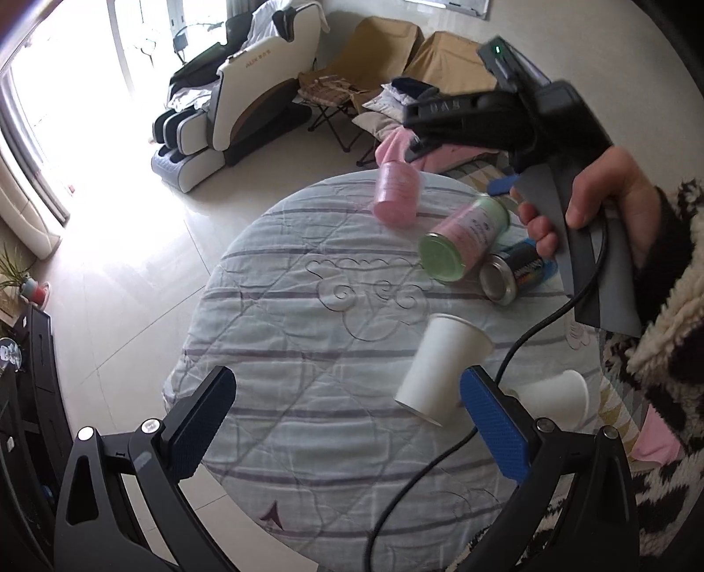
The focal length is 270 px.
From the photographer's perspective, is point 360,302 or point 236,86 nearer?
point 360,302

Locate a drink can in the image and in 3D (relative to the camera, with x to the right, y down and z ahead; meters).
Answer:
(511, 273), at (0.179, -0.018, 0.254)

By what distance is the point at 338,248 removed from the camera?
0.32 metres

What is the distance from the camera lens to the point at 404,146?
0.79m

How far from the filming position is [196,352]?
0.831ft

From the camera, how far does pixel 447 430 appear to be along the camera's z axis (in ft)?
0.75

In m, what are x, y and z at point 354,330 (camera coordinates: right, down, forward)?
(0.009, 0.042, 0.274)

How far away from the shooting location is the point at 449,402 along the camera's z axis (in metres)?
0.20

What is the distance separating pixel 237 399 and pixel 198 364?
0.192 feet

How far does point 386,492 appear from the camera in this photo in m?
0.20

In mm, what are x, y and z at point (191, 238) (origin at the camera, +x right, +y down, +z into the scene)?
(-777, -257, 1195)

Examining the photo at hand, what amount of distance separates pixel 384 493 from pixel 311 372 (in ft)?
0.46

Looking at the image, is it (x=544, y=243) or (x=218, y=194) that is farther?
(x=218, y=194)

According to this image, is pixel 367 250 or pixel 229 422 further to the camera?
pixel 367 250

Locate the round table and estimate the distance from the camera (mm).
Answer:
[308,308], 282 mm

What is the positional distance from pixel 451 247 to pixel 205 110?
1.49m

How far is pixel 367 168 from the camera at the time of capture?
1.47 m

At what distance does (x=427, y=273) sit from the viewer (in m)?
0.31

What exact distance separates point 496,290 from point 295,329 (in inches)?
9.03

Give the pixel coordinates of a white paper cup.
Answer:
(442, 370)

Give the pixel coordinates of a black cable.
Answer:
(430, 466)
